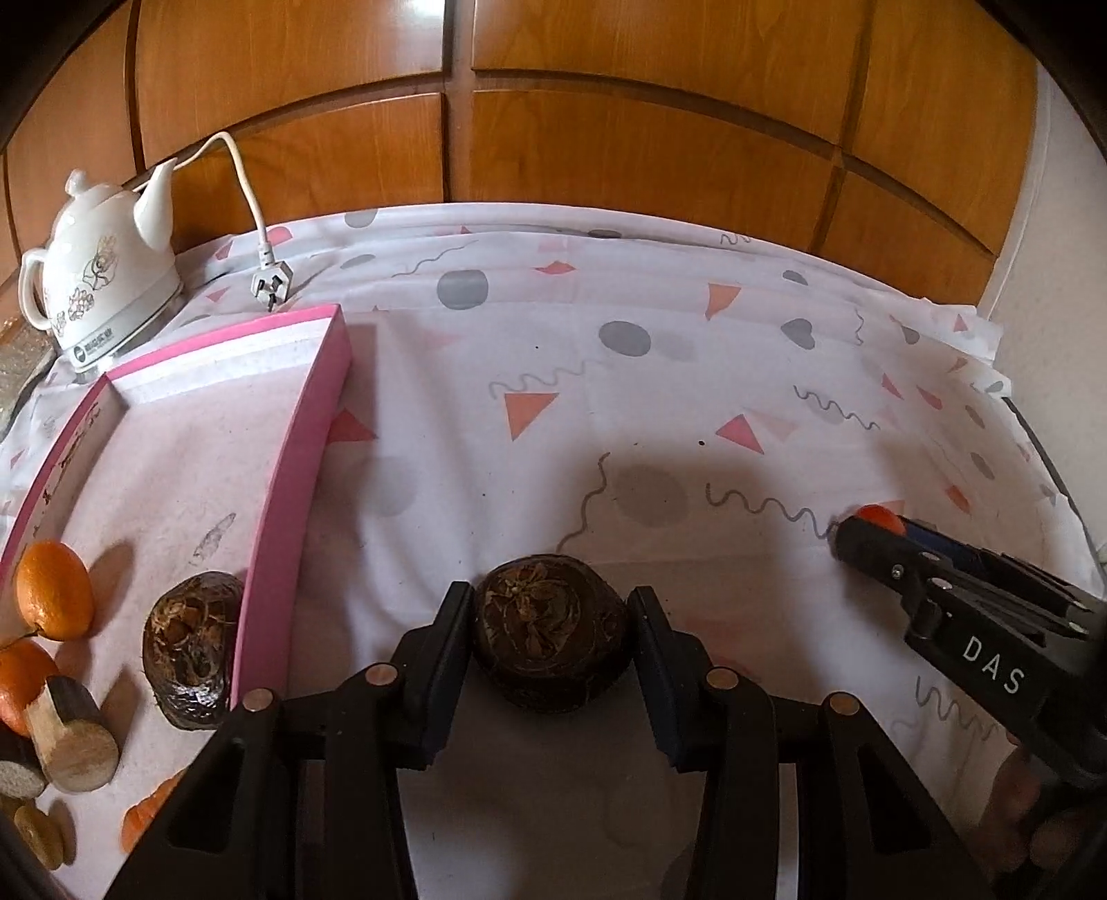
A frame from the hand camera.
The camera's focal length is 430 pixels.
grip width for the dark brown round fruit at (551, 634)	39 millimetres.
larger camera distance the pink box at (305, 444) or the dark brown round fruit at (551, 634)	The pink box.
